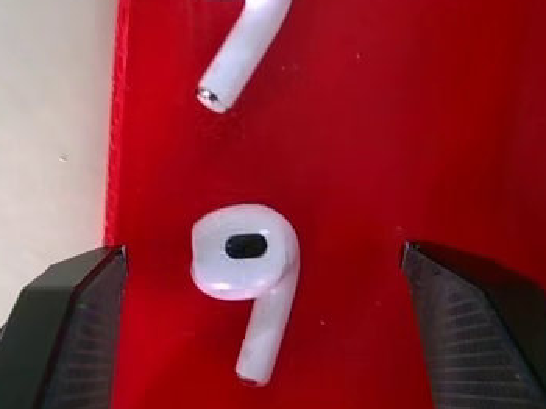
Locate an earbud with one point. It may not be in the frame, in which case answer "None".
(245, 277)
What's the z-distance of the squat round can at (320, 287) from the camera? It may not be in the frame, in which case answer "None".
None
